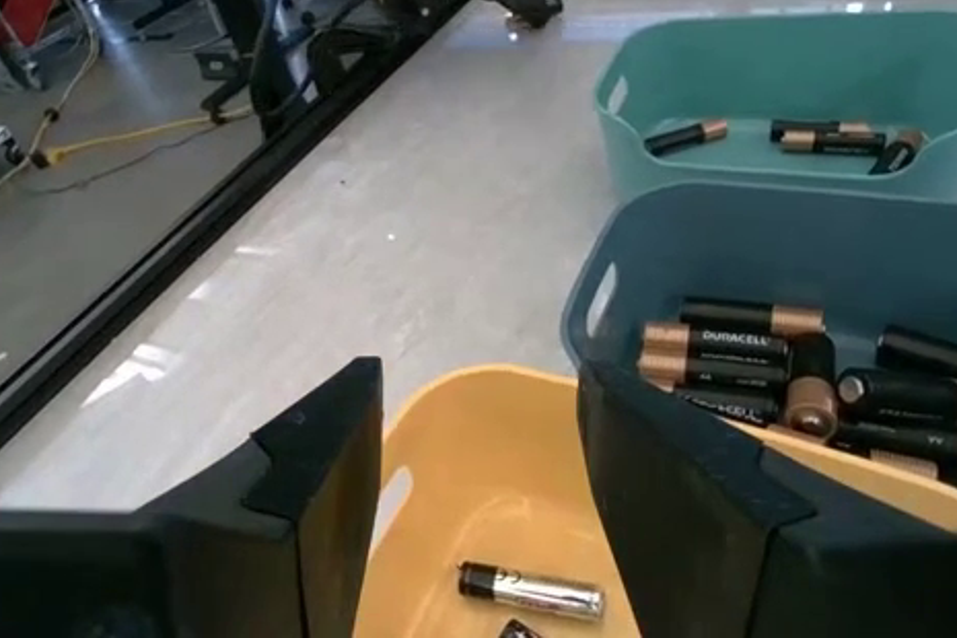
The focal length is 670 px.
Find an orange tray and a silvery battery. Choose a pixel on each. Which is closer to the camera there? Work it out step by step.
Orange tray: at (480, 517), depth ≈ 23.0 cm
Silvery battery: at (532, 593), depth ≈ 20.5 cm
Depths: 20.5 < 23.0
Closer to the camera: silvery battery
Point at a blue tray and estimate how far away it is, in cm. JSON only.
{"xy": [614, 289], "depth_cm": 24.9}
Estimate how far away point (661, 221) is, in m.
0.253
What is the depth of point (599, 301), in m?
0.255
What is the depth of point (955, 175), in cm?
25.2
